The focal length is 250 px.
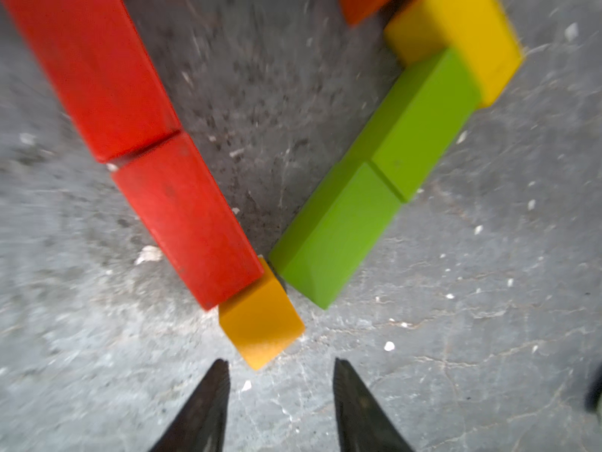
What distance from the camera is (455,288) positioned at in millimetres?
186

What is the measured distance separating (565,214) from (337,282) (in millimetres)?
214

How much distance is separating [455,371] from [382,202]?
169 millimetres

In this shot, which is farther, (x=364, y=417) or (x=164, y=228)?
(x=164, y=228)

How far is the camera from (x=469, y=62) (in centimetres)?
11.8

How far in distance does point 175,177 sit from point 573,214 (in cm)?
29.0

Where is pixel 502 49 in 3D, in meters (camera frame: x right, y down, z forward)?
(0.094, -0.077, 0.124)

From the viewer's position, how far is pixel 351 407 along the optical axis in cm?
7.4

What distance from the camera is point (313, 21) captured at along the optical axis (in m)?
0.120

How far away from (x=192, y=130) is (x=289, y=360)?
12.9 cm

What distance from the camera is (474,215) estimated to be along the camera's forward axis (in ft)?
0.585

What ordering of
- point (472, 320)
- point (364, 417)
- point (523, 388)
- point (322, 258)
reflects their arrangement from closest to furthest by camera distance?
point (364, 417)
point (322, 258)
point (472, 320)
point (523, 388)

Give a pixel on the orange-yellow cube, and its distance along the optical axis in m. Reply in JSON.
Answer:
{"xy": [261, 317], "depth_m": 0.107}

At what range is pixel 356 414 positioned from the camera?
0.228 ft

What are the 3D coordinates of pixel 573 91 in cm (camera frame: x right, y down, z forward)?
(18.8, -8.6, 18.6)

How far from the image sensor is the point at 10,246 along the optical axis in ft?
0.320

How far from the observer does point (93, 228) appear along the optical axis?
10.6 centimetres

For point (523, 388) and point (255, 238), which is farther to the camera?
point (523, 388)
